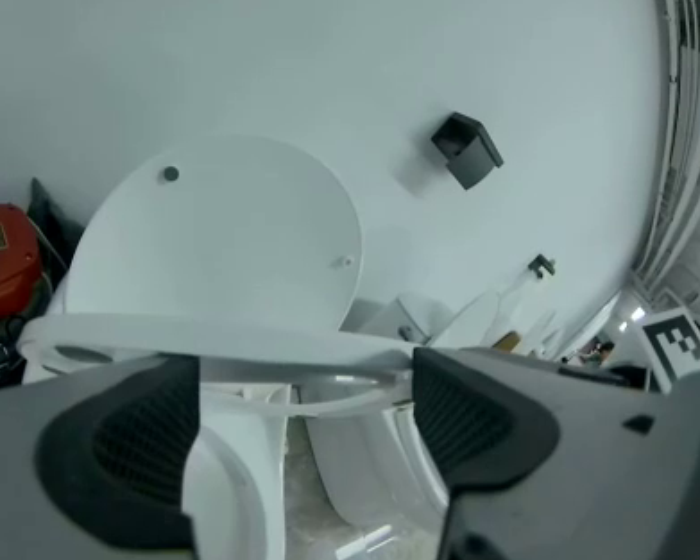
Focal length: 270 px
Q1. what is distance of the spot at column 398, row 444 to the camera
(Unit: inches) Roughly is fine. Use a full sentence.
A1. Relative to the camera, the spot at column 398, row 444 sits at a depth of 29 inches.

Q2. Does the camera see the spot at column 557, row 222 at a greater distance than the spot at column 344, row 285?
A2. yes

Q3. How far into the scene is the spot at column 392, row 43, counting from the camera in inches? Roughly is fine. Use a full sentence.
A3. The z-distance from the camera to the spot at column 392, row 43 is 17 inches.

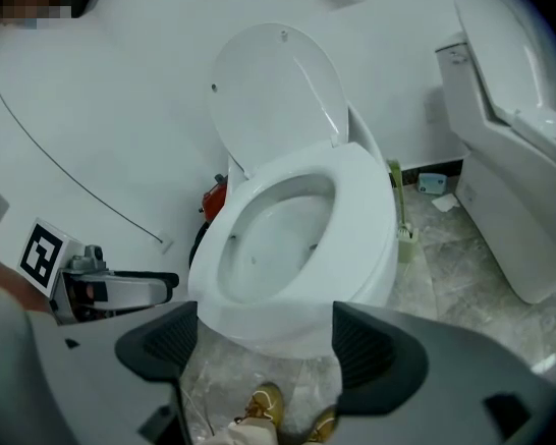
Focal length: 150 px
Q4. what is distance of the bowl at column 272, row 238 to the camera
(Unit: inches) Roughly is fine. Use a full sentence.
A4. Relative to the camera, the bowl at column 272, row 238 sits at a depth of 17 inches.

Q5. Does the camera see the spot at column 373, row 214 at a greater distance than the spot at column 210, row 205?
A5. no

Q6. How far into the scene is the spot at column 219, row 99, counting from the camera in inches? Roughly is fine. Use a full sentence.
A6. The z-distance from the camera to the spot at column 219, row 99 is 15 inches.

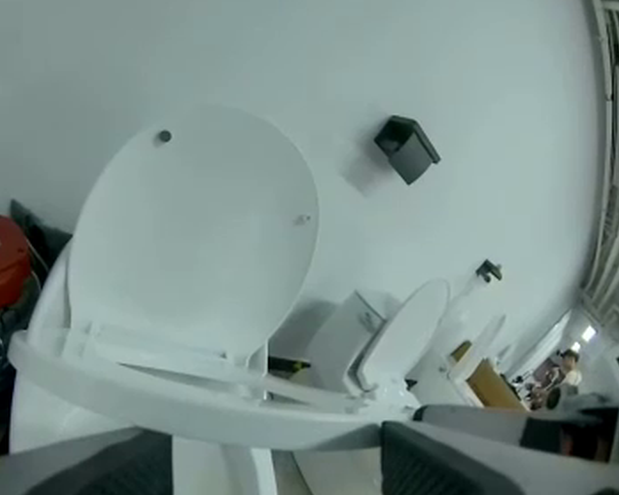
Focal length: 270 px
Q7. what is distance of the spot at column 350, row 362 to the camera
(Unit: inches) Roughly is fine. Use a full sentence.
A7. Relative to the camera, the spot at column 350, row 362 sits at a depth of 32 inches.

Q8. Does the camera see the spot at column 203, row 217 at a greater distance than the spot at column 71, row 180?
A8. no

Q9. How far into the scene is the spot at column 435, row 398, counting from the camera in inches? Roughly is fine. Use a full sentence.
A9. The z-distance from the camera to the spot at column 435, row 398 is 54 inches.

